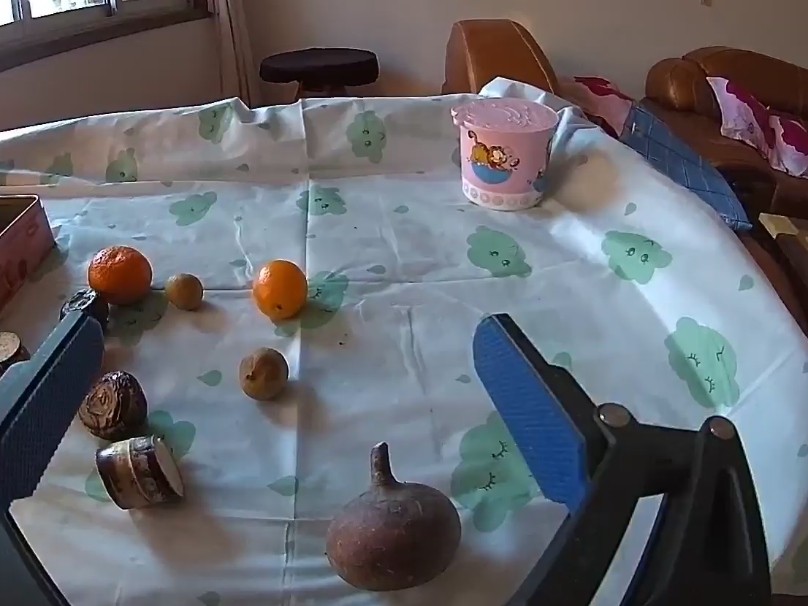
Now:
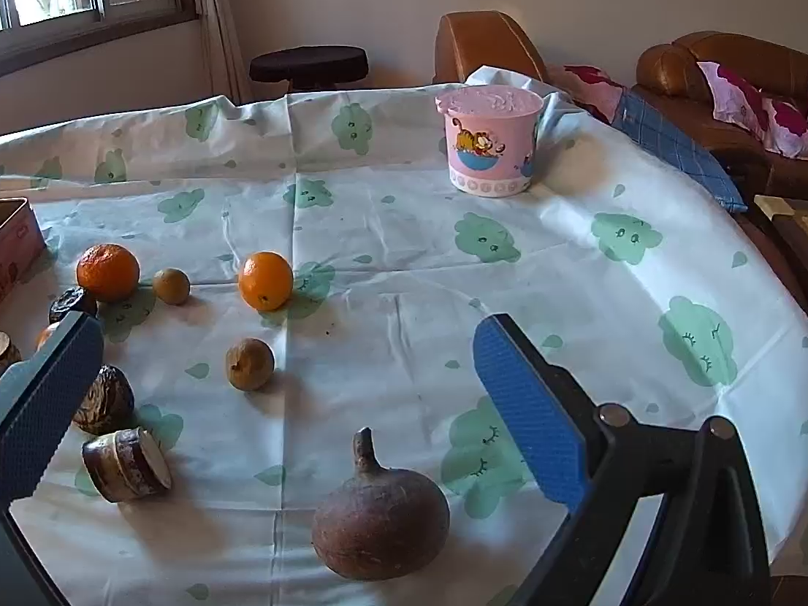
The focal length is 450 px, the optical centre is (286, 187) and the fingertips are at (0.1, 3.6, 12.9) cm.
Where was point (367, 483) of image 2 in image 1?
[383, 497]
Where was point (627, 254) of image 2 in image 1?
[636, 273]
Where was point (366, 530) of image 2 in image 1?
[382, 543]
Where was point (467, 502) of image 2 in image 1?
[476, 516]
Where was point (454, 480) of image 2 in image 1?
[463, 494]
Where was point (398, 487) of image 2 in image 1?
[414, 501]
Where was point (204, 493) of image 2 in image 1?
[216, 501]
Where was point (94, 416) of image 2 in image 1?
[107, 422]
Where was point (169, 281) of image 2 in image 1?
[182, 286]
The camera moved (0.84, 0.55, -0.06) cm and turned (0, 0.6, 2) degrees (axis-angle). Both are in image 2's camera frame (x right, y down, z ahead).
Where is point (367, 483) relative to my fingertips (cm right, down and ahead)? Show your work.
In image 1: (383, 497)
Lens distortion: too large to triangulate
Estimated depth: about 12.8 cm
Right of the camera: about 2.8 cm
Down from the camera: about 10.2 cm
From the fingertips = (right, down, depth) - fingertips = (2.8, 10.2, 12.8) - (0.1, 3.6, 12.9) = (2.7, 6.6, -0.1) cm
If I closed now, would that point be between the fingertips? no
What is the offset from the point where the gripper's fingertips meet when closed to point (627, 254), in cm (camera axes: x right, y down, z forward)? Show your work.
In image 1: (636, 273)
Lens distortion: too large to triangulate
Estimated depth: about 24.7 cm
Right of the camera: about 24.0 cm
Down from the camera: about 4.7 cm
From the fingertips = (right, down, depth) - fingertips = (24.0, 4.7, 24.7) - (0.1, 3.6, 12.9) = (23.9, 1.1, 11.8) cm
If I closed now, would that point be between the fingertips? no
